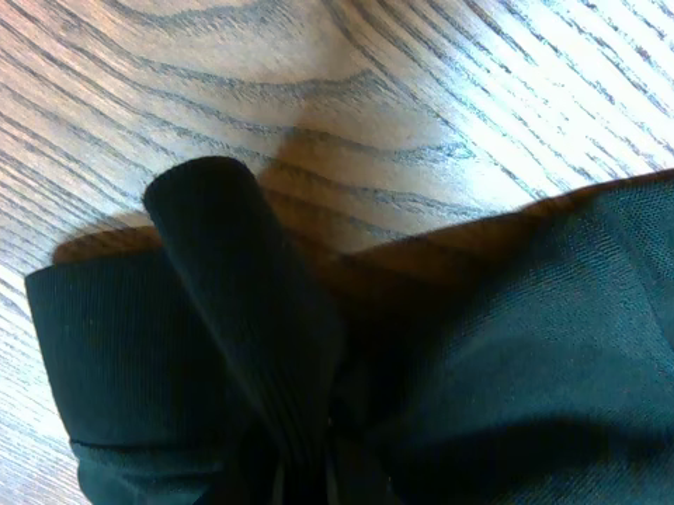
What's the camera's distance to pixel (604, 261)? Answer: 12.7 centimetres
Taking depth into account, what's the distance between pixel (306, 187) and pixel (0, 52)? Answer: 9.2 centimetres
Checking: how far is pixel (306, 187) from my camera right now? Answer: 13.2 centimetres
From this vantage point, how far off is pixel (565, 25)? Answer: 11.1 centimetres
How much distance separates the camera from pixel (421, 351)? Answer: 14.3 centimetres
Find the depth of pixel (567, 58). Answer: 11.4 centimetres
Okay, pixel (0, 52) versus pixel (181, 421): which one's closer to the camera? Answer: pixel (0, 52)
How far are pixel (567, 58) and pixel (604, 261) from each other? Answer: 5.4 centimetres
